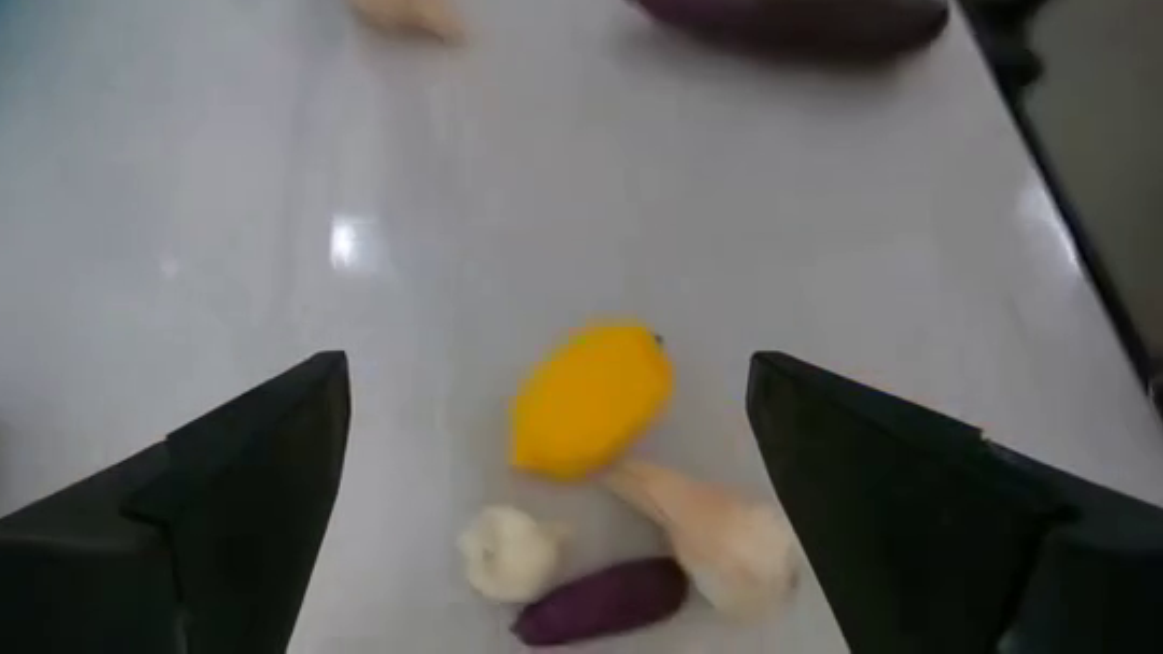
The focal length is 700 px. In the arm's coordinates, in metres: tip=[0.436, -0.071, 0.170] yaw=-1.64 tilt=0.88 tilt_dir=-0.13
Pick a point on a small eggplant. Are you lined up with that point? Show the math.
Small eggplant: at (601, 603)
Going straight down, the gripper lands at: (490, 548)
Offset right in the image ≈ 0.037 m
Offset up in the image ≈ -0.016 m
Image right, in the arm's axes = (cos(yaw), sin(yaw)) = (cos(-1.64), sin(-1.64)) = (-0.069, -0.998)
Image up, in the arm's axes = (-sin(yaw), cos(yaw)) = (0.998, -0.069)
Move = offset right · image right + offset up · image up = 0.037 · (-0.069, -0.998) + (-0.016) · (0.998, -0.069) = (-0.019, -0.036) m
New position = tip + move = (0.436, -0.071) + (-0.019, -0.036) = (0.417, -0.107) m
Length of the move = √((-0.019)² + (-0.036)²) = 0.041 m
Lined up (within 0.02 m)? 0.041 ≥ 0.02, so no
